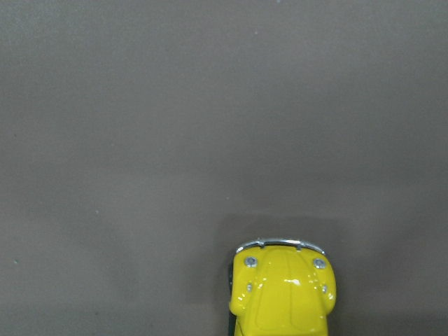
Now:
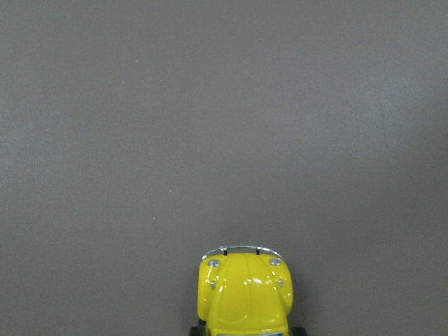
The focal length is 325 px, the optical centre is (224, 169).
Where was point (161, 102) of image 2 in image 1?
out of view
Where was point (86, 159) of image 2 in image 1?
out of view
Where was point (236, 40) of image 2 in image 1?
out of view
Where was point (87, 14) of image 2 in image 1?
out of view
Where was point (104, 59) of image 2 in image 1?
out of view
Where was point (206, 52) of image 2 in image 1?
out of view
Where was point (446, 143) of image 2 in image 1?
out of view
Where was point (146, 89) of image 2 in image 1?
out of view
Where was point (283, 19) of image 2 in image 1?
out of view
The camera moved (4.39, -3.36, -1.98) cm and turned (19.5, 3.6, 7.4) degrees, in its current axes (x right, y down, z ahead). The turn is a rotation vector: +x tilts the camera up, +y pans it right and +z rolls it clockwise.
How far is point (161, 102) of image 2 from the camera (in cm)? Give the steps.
In image 1: out of view, so can't triangulate
Estimated depth ≈ 22.3 cm
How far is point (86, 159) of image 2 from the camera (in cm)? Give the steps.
In image 1: out of view, so can't triangulate
Estimated depth ≈ 20.5 cm
